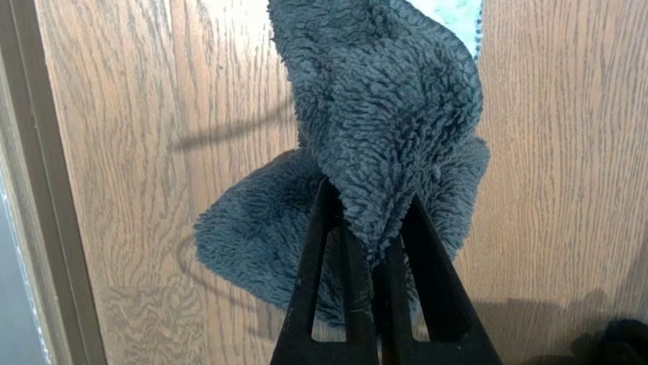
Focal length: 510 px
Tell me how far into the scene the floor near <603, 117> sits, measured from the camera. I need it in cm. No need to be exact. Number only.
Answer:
47
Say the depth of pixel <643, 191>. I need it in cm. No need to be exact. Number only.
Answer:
49
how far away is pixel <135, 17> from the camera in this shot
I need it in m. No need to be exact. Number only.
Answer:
0.44
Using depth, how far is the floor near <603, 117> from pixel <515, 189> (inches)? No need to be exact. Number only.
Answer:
4
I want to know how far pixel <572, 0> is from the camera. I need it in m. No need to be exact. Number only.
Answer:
0.43
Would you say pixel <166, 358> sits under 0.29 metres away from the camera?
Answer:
No
